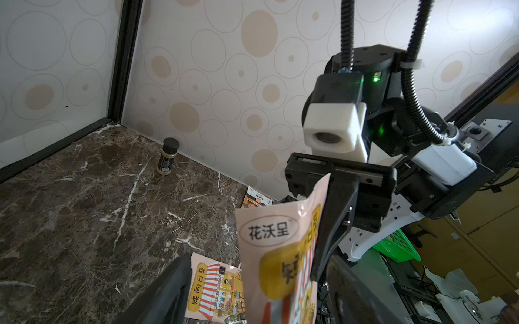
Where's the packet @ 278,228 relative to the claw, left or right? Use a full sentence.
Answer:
The lateral correction needed for the packet @ 278,228 is to the right.
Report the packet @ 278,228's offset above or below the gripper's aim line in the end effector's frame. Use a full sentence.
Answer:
Viewed through the wrist-mounted camera, the packet @ 278,228 is displaced vertically from the gripper's boresight by 0.021 m up.
